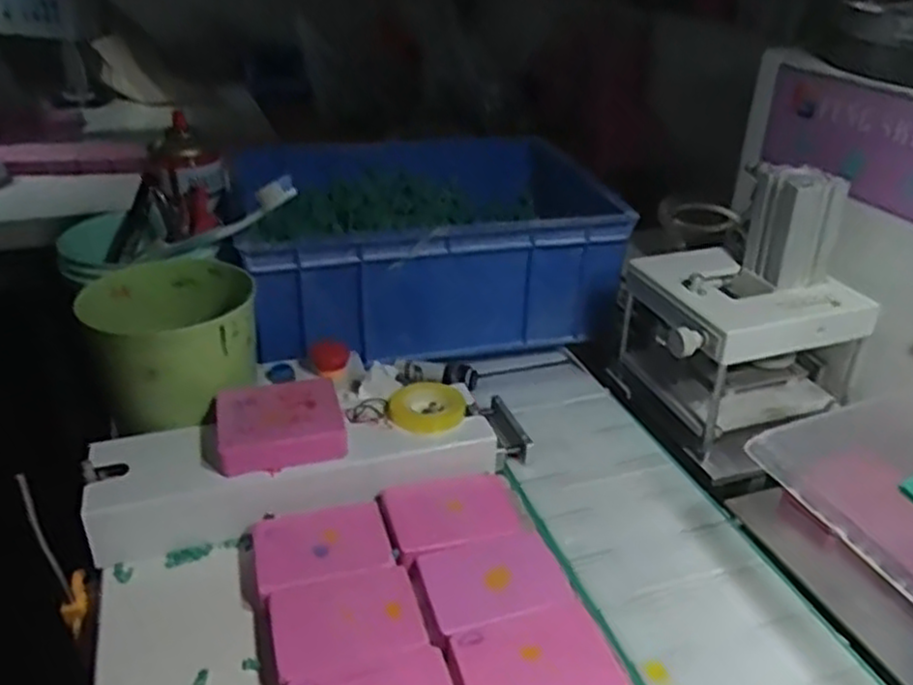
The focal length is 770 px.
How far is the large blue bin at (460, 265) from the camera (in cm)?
75.0
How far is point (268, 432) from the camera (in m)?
0.48
